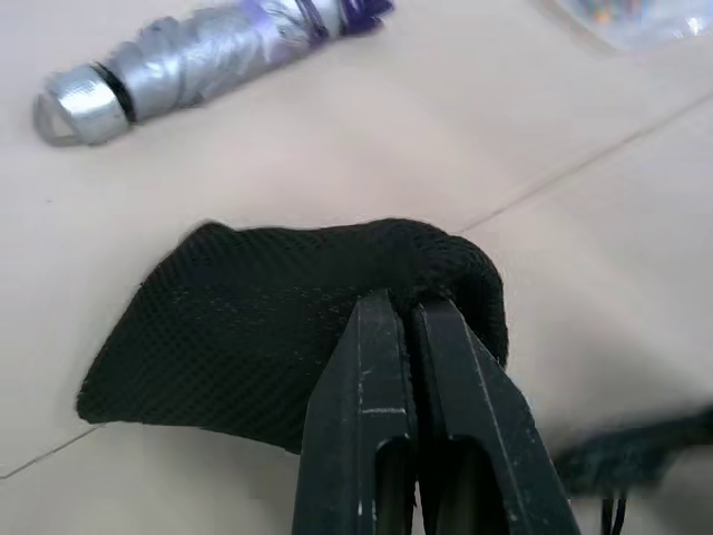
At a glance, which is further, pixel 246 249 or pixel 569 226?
pixel 569 226

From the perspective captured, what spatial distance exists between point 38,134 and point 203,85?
88 mm

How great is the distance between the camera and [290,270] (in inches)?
4.71

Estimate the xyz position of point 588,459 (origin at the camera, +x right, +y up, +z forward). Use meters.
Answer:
(0.082, -0.068, 0.153)

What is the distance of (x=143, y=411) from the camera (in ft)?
0.454

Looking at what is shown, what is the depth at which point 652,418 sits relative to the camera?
0.163 meters

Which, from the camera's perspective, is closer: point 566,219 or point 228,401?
point 228,401

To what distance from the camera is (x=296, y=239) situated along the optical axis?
0.126 m

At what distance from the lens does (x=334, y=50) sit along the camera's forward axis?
29.0cm

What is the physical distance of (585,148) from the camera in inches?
10.11

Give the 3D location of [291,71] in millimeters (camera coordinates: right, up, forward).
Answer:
(-41, 123, 273)

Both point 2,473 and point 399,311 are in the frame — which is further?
point 2,473

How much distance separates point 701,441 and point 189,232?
21.7cm

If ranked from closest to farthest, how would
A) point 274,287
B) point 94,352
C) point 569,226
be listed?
point 274,287, point 94,352, point 569,226

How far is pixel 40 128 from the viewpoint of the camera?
0.225 meters

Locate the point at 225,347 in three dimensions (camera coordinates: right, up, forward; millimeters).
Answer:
(-37, -23, 124)

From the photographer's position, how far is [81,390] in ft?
0.487

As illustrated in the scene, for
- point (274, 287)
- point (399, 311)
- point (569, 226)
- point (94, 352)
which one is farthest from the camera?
point (569, 226)

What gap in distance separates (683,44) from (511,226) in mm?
259

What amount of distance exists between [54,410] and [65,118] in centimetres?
15.1

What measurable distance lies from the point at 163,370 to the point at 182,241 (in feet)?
0.211

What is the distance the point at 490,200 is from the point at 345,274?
0.143 meters

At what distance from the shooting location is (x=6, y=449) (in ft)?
0.458
